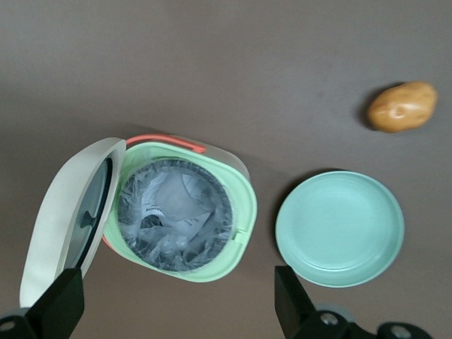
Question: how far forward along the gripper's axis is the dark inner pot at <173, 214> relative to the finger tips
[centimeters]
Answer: Approximately 22.2 cm.

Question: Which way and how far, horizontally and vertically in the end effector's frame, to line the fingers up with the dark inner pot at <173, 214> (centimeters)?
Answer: It's 2.5 cm left and 4.9 cm down.

